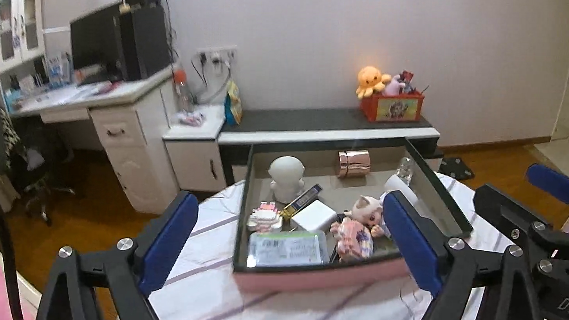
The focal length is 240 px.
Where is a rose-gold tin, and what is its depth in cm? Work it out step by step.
Position in the image: (353, 163)
Edge pixels: (352, 150), (354, 177)
Span in the image = sqrt((354 - 352)^2 + (177 - 150)^2) = 27 px
Physical span ≈ 4.3 cm
Distance = focal length * physical span / span in the image = 240 * 4.3 / 27 = 38.2 cm
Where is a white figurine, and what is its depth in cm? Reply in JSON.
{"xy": [287, 178], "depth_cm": 31.5}
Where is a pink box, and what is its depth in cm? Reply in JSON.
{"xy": [317, 277], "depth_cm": 20.2}
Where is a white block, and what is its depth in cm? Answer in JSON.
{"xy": [315, 216], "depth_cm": 28.6}
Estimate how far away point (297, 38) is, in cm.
123.8
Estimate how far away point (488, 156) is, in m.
1.474
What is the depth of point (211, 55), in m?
1.262
